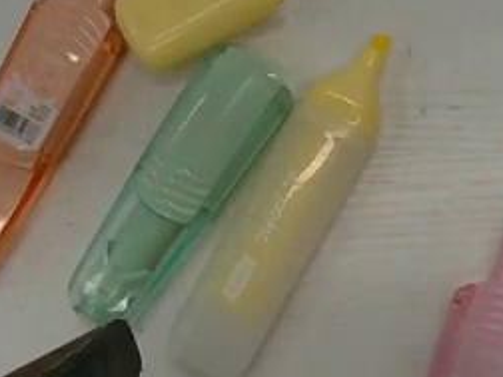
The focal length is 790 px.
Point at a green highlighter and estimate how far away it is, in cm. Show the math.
Location: (232, 104)
Edge pixels: (90, 318), (262, 61)
Size in pixels = √((262 - 90)² + (318 - 61)²) = 309 px
Physical size ≈ 8.5 cm
Distance from the camera = focal length × physical size / size in pixels = 790 × 8.5 / 309 = 21.7 cm
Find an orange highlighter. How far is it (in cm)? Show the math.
Location: (64, 58)
Edge pixels: (0, 69), (85, 117)
Size in pixels = √((85 - 0)² + (117 - 69)²) = 98 px
Physical size ≈ 2.5 cm
Distance from the camera = focal length × physical size / size in pixels = 790 × 2.5 / 98 = 20.2 cm
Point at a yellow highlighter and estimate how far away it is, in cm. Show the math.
Location: (280, 218)
Edge pixels: (191, 369), (387, 36)
Size in pixels = √((387 - 191)² + (369 - 36)²) = 386 px
Physical size ≈ 10.6 cm
Distance from the camera = focal length × physical size / size in pixels = 790 × 10.6 / 386 = 21.7 cm
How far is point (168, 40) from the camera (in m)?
0.207
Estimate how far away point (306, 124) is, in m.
0.209
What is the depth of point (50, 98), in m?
0.210
